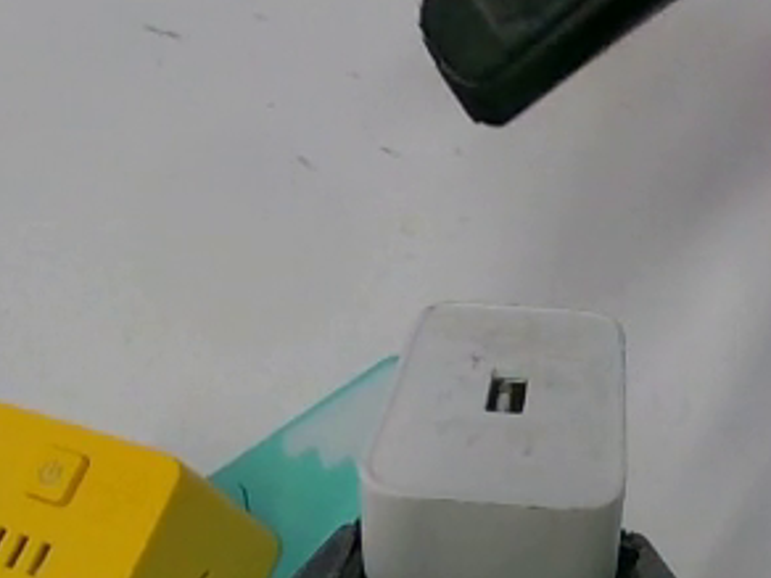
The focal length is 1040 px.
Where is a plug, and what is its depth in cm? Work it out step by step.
Location: (489, 479)
Edge pixels: (365, 566), (613, 566)
Size in the image = 613 - 365 = 248 px
Actual size: about 2.9 cm
Distance from the camera = focal length * actual size / size in the image = 1040 * 2.9 / 248 = 12.2 cm
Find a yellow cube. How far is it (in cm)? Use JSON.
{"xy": [67, 558], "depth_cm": 22.7}
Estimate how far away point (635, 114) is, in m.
0.45
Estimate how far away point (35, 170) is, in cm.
45.3
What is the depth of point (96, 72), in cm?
49.3
